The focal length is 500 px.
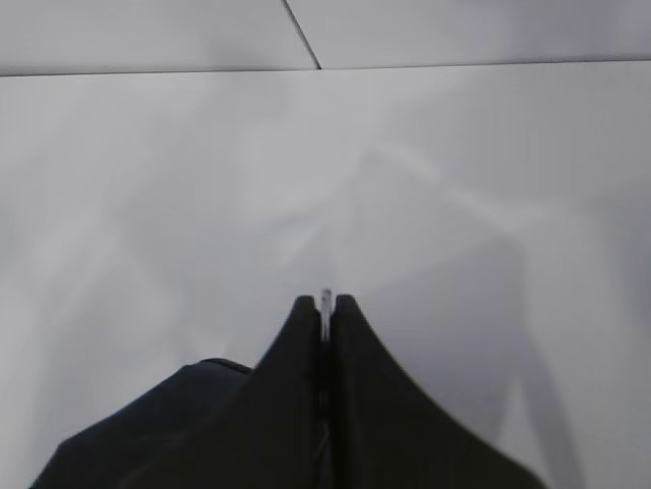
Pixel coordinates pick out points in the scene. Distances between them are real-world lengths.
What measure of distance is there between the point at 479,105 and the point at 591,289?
13.4 centimetres

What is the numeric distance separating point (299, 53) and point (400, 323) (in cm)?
21.8

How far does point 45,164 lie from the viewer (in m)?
0.441

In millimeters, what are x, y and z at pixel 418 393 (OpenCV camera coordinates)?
(14, 26, 78)

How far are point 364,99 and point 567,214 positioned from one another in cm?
15.6

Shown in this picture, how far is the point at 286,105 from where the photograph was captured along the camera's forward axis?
37.8 cm

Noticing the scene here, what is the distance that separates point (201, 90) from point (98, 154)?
10.4 centimetres

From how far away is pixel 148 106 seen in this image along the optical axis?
0.426m

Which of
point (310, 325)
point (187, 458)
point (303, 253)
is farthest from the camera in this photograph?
point (303, 253)

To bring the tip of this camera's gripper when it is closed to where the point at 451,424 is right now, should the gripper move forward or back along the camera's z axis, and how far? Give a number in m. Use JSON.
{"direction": "back", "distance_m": 0.051}

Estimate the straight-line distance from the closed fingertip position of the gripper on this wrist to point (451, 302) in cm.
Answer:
17.7

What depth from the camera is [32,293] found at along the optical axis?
392 millimetres

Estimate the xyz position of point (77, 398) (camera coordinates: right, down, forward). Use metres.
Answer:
(-0.171, 0.118, 0.345)

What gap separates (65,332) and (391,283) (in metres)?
0.244

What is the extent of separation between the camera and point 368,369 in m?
0.085

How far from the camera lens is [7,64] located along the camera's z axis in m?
0.493

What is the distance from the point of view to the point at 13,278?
1.329 ft

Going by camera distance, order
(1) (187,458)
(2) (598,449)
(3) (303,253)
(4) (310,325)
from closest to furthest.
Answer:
(1) (187,458) → (4) (310,325) → (2) (598,449) → (3) (303,253)

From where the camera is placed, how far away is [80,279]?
38.2 cm

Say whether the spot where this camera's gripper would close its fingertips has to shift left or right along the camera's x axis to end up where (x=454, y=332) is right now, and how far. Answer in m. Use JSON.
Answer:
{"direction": "right", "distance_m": 0.071}

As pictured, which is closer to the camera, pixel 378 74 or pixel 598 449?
pixel 598 449

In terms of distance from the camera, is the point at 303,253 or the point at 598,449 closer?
the point at 598,449

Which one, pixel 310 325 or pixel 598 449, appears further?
pixel 598 449

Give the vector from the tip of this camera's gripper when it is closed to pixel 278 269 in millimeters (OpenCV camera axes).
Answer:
(-31, 3, 207)

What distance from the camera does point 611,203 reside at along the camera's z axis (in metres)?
0.274

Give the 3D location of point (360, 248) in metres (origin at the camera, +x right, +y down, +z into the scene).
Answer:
(0.021, 0.014, 0.314)

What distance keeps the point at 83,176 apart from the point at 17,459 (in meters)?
0.215
